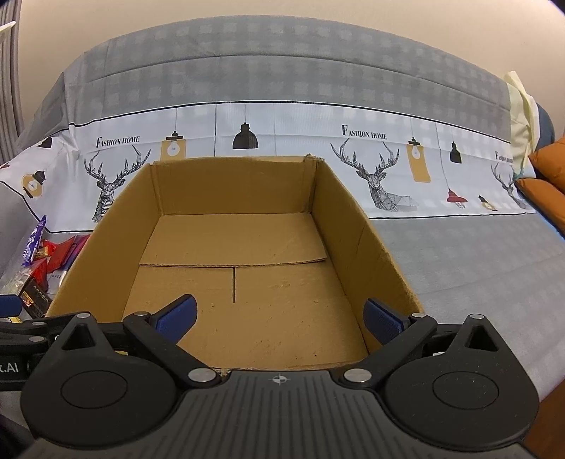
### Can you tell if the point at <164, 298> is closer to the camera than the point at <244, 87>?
yes

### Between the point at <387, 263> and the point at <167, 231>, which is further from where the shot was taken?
The point at <167, 231> is farther.

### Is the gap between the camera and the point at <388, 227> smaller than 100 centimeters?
yes

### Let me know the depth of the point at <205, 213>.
Depth: 45.2 centimeters.

